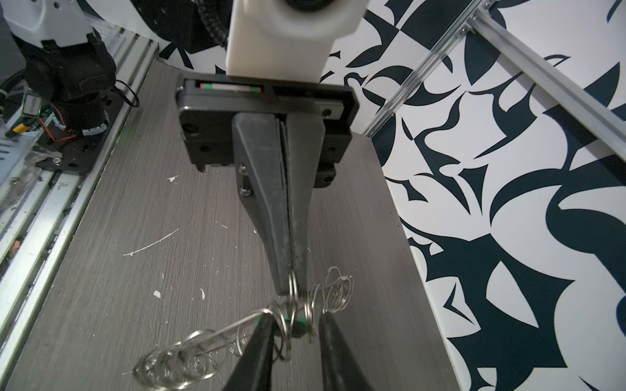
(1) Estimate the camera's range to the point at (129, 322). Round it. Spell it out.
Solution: Twenty-nine centimetres
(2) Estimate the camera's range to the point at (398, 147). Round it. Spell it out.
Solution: Seventy-five centimetres
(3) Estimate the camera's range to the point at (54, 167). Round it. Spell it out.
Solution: Thirty-three centimetres
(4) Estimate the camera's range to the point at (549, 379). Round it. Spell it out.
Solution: Thirty-eight centimetres
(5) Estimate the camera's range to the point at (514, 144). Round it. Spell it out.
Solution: Forty-seven centimetres
